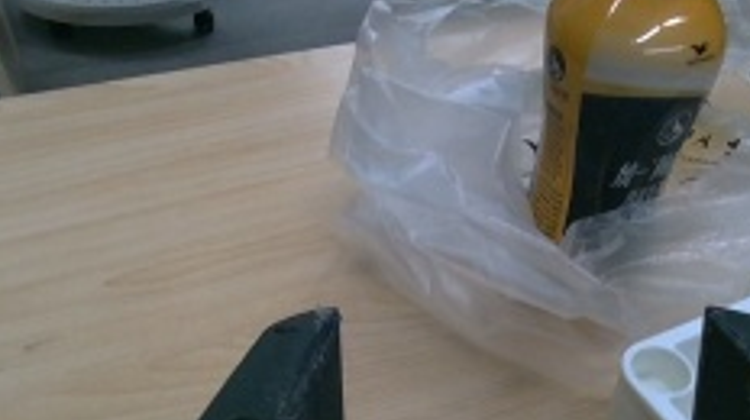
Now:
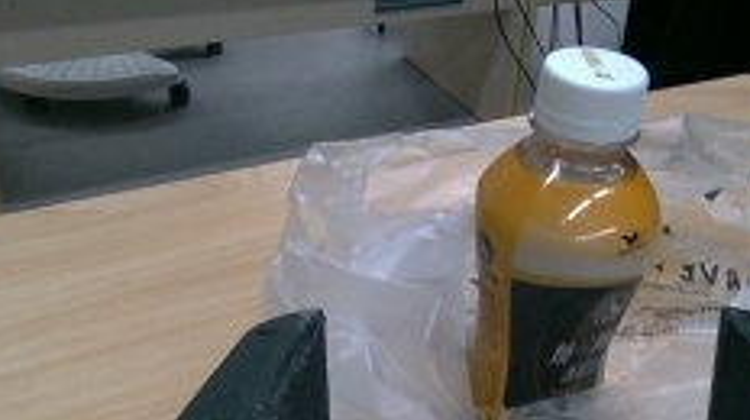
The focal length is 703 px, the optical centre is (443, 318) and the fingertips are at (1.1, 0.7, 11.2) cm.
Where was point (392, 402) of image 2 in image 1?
[469, 199]
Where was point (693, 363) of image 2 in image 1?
out of view
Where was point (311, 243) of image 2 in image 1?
[386, 73]
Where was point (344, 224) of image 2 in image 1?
[411, 69]
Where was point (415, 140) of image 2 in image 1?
[474, 0]
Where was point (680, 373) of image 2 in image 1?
[740, 186]
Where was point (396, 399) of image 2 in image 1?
[472, 196]
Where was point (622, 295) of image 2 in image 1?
[686, 113]
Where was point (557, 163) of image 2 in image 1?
out of view
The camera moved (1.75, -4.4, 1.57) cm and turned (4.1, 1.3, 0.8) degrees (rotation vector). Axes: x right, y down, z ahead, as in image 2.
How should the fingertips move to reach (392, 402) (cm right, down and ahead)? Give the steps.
Same point in image 1: (469, 199)
Lens distortion: small
Without the rotation = (469, 199) rotated by (-4.1, -1.3, -0.8) degrees = (452, 250)
Parallax in y = 250 − 402 = -152 px
Pixels from centre = 250 − 318 = -68 px
Depth = (focal length × move down − pixels from centre × move ahead) / parallax = (703 × (-4.4) − (-68) × 1.57) / (-152) = (-3093.2 − (-106.76)) / (-152) = -2986.44 / (-152) = 19.6 cm
Right of the camera = (x − centre x) × depth / focal length = (392 − 443) × 19.6 / 703 = -1.4 cm
Down from the camera = (y − centre y) × depth / focal length = (402 − 318) × 19.6 / 703 = 2.3 cm
From the fingertips = (right, down, depth) − fingertips = (-1.4, 2.3, 19.6) − (1.1, 0.7, 11.2) = (-2.5, 1.6, 8.4) cm
Between the fingers? no
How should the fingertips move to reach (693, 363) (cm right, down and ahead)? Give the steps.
Same point in image 1: out of view, so can't triangulate
Estimated depth ≈ 20.5 cm
Right of the camera = (x − centre x) × depth / focal length = (693 − 443) × 20.5 / 703 = 7.3 cm
Down from the camera = (y − centre y) × depth / focal length = (363 − 318) × 20.5 / 703 = 1.3 cm
From the fingertips = (right, down, depth) − fingertips = (7.3, 1.3, 20.5) − (1.1, 0.7, 11.2) = (6.2, 0.6, 9.3) cm
Between the fingers? no
